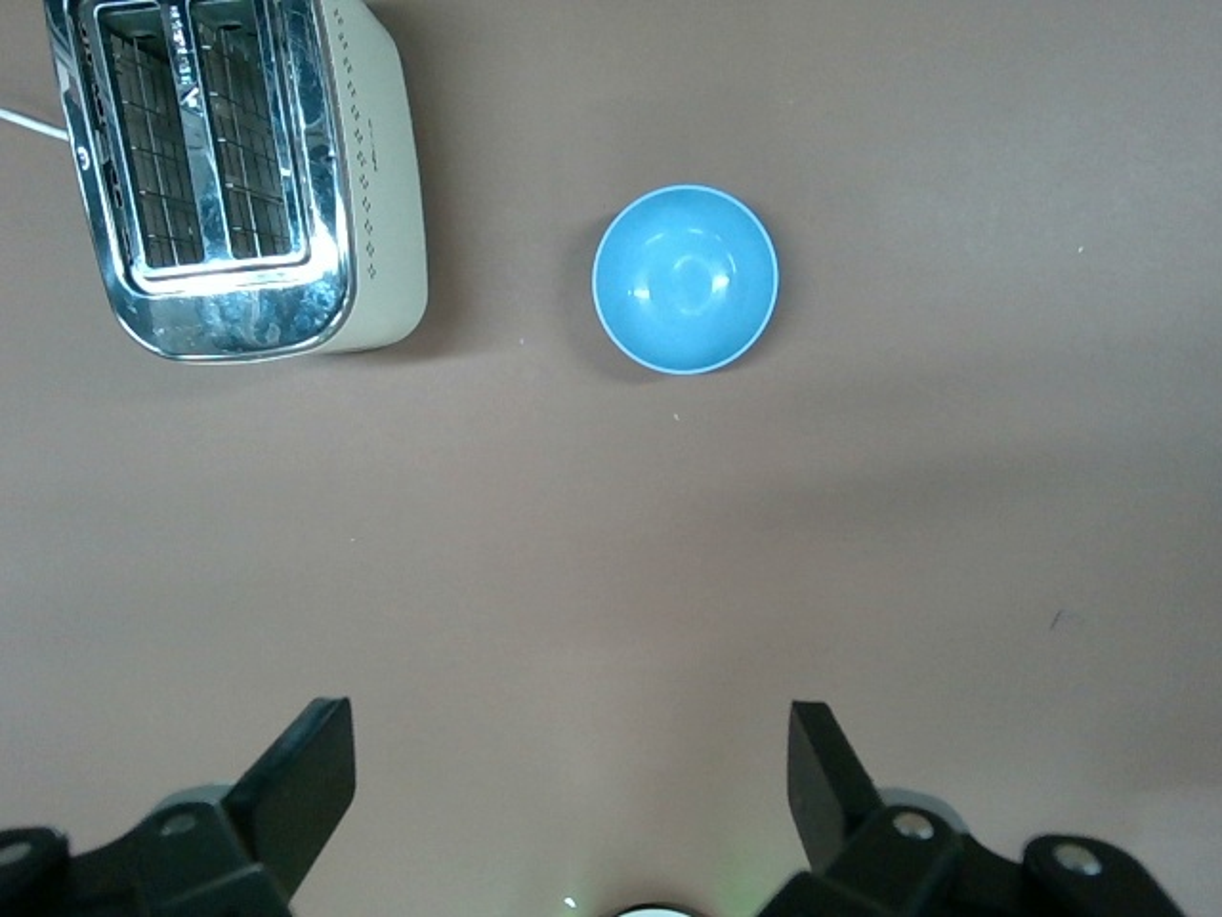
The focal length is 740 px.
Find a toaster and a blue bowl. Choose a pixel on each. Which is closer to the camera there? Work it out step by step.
Toaster: at (243, 144), depth: about 44.7 cm
Blue bowl: at (684, 262), depth: about 57.7 cm
Comparison: 44.7 < 57.7
Closer: toaster
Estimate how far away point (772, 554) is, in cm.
62.8
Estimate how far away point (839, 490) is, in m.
0.617
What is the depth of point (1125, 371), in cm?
59.1
